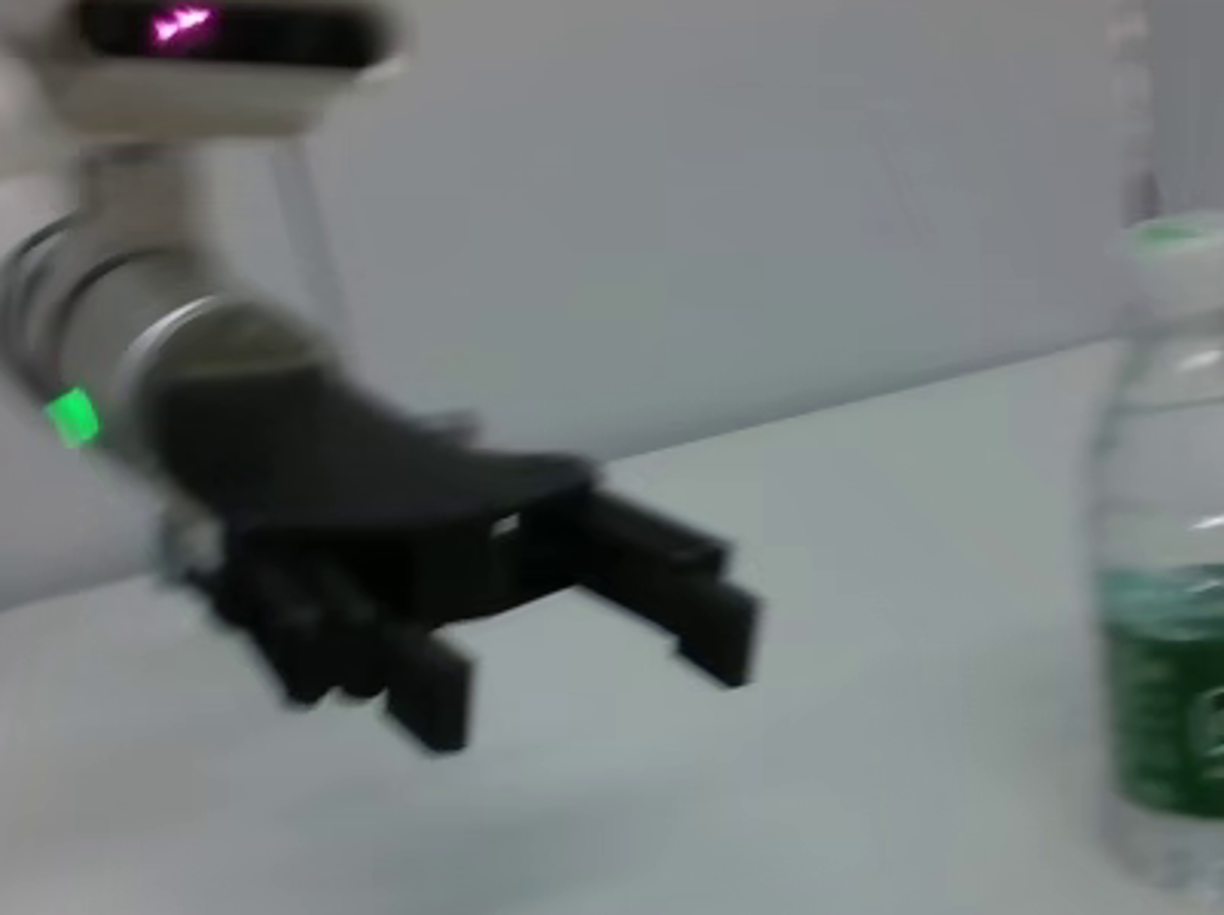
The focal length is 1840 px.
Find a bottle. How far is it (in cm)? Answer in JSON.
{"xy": [1210, 489], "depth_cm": 44.9}
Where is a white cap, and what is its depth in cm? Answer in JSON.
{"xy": [1198, 260], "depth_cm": 43.0}
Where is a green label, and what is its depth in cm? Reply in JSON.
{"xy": [1219, 718], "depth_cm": 46.5}
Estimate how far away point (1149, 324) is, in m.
0.45
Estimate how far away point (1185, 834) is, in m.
0.48
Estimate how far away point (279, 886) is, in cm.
57.2
